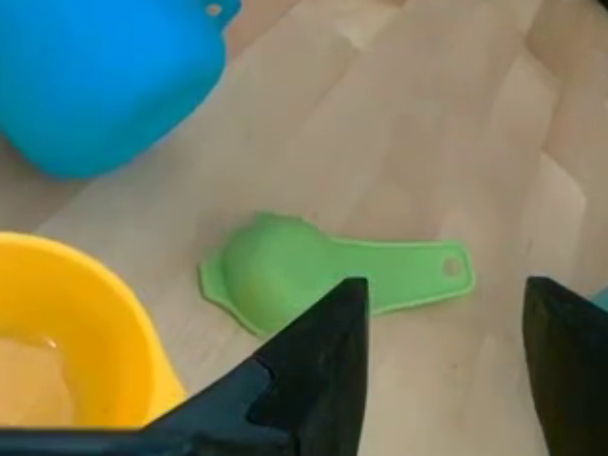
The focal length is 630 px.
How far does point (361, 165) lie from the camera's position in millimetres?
345

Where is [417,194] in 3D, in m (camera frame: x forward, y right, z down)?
(0.356, 0.066, -0.020)

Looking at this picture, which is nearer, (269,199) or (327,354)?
(327,354)

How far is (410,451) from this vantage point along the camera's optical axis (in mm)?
275

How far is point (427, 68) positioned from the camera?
0.408 meters

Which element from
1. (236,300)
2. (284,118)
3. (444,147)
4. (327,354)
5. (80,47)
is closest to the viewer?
(327,354)

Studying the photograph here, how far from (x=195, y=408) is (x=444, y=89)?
37.6 cm

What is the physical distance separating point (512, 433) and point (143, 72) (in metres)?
0.243

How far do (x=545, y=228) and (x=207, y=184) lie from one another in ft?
0.743

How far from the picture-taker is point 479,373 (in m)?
0.319

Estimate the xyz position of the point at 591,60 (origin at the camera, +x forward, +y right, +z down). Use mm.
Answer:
(544, 267, -155)

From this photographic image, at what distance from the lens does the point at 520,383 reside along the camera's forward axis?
327 mm

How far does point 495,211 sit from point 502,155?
0.169ft

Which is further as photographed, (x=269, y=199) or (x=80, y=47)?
(x=269, y=199)

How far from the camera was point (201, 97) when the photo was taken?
235 mm

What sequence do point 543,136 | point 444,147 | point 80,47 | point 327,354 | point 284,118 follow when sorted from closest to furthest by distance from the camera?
point 327,354 → point 80,47 → point 284,118 → point 444,147 → point 543,136

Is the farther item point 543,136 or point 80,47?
point 543,136

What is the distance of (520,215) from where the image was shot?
0.386 metres

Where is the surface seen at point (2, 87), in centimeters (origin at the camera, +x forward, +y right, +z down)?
(20.6, -9.4, -4.4)

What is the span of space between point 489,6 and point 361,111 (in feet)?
0.688

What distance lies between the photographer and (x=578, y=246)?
1.313ft

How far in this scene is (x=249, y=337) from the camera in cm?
26.4

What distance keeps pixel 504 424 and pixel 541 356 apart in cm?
24.3
